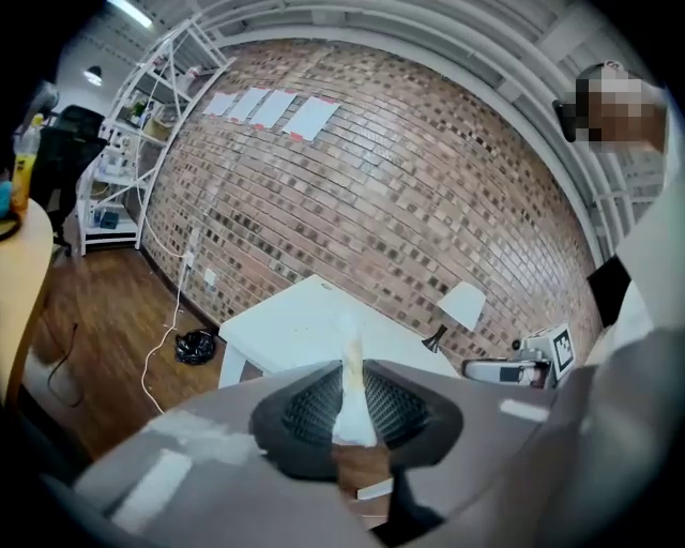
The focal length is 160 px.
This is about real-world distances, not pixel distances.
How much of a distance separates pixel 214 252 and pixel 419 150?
1.315 metres

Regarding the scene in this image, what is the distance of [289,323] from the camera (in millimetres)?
347

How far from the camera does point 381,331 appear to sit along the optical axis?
0.602 m

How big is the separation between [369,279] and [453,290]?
1.351ft

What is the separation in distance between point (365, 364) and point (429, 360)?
2.066 feet

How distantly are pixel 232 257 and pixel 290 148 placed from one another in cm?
70.3

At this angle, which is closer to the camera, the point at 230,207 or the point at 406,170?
the point at 406,170

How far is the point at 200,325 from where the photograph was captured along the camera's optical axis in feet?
2.986

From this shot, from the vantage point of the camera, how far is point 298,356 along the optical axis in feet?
0.899

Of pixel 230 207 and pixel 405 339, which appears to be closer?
pixel 405 339

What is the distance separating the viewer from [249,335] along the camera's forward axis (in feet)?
0.820

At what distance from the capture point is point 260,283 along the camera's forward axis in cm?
84.9

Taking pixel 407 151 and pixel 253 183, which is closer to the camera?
pixel 407 151

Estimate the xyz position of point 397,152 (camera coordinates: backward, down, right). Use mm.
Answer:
(-682, -654, 257)

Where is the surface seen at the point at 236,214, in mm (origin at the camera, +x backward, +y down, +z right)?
(-794, -381, -645)

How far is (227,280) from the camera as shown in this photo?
86.5 cm

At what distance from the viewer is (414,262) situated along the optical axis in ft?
2.533
